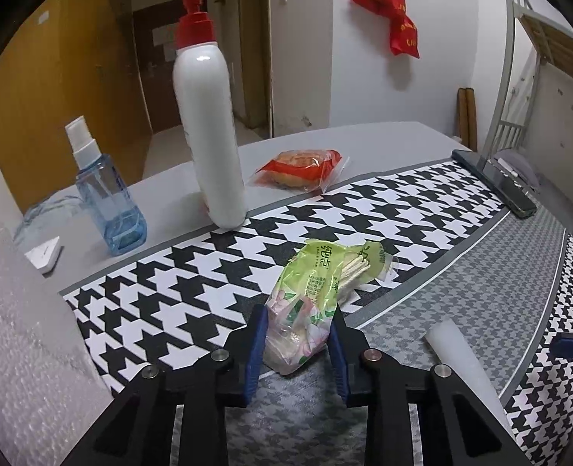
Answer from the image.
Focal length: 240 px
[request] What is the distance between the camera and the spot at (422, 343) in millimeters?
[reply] approximately 116 millimeters
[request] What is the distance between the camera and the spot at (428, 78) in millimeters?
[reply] approximately 1182 millimeters
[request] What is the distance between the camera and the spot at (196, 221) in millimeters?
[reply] approximately 207 millimeters
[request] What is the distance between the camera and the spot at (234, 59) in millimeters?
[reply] approximately 2222 millimeters
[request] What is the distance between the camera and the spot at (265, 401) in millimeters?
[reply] approximately 101 millimeters
